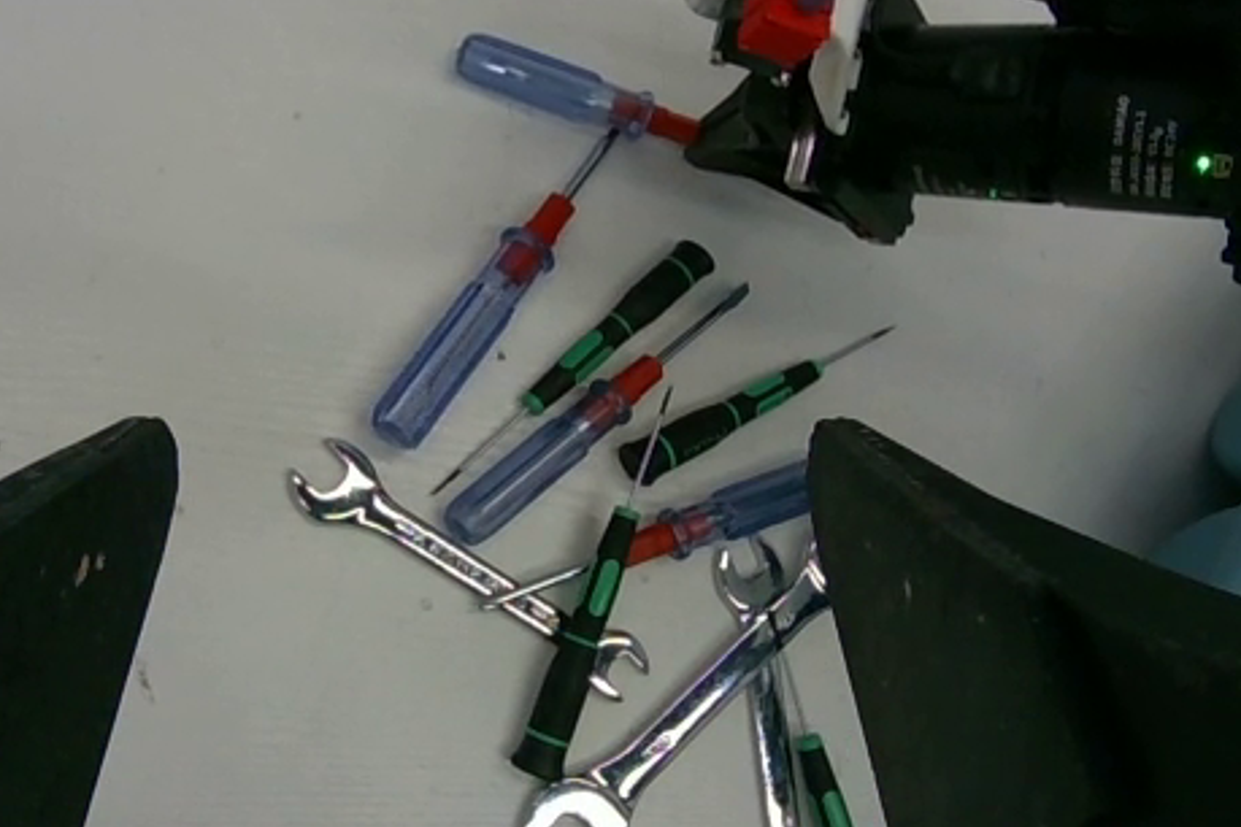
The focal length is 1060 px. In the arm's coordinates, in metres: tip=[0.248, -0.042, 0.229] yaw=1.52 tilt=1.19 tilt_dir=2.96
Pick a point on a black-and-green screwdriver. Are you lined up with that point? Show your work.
Black-and-green screwdriver: pixel (688, 266)
Going straight down, the gripper lands at: (300, 553)
Gap right in the picture: about 0.145 m
Gap up in the picture: about 0.115 m
Picture right, in the arm's axes = (cos(yaw), sin(yaw)) = (cos(1.52), sin(1.52)) = (0.051, 0.999)
Picture up, in the arm's axes = (-sin(yaw), cos(yaw)) = (-0.999, 0.051)
Move = gap right * picture right + gap up * picture up = 0.145 * (0.051, 0.999) + 0.115 * (-0.999, 0.051) = (-0.107, 0.151) m
Goal = tip + move = (0.248, -0.042) + (-0.107, 0.151) = (0.141, 0.109) m
Length of the move = sqrt((-0.107)^2 + 0.151^2) = 0.185 m
Lined up (within 0.02 m)? 0.185 >= 0.02, so no
